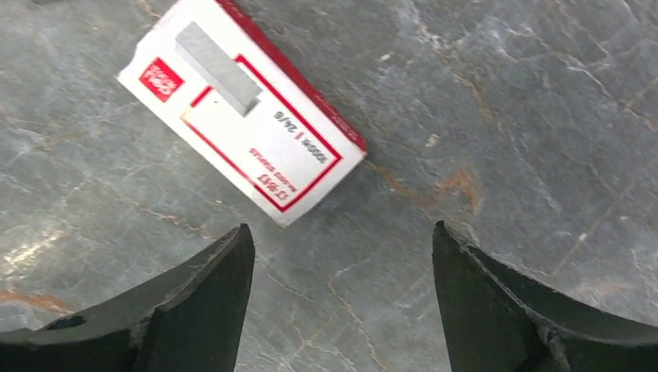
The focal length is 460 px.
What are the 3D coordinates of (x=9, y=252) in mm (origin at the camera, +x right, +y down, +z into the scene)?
(-116, 24, 171)

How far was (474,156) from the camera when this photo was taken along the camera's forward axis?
0.16 m

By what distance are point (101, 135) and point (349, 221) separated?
8.9cm

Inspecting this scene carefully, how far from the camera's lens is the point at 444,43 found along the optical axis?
0.14 meters

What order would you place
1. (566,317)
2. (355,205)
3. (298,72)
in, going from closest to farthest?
(566,317) < (298,72) < (355,205)

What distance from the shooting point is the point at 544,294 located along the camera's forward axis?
8.9 centimetres

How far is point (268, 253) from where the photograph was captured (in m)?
0.17

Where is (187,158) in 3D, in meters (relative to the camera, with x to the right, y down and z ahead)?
(-0.048, -0.009, 0.158)

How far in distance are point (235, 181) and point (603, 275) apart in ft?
0.49

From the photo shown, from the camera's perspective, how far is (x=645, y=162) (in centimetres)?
16.2

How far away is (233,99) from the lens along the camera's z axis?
133mm

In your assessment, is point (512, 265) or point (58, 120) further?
point (512, 265)

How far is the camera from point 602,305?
185 millimetres

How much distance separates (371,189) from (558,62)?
7.6 centimetres

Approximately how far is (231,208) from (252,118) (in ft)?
0.14

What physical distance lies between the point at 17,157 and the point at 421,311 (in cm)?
15.7

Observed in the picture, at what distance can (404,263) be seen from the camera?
176 millimetres

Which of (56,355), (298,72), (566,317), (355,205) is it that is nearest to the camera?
(56,355)

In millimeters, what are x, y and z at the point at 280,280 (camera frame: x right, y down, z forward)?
(-19, 36, 178)

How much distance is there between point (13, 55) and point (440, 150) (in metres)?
0.14

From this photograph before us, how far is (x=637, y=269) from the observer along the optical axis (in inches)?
7.06

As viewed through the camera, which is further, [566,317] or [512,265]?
[512,265]

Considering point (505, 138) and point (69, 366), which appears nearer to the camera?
point (69, 366)
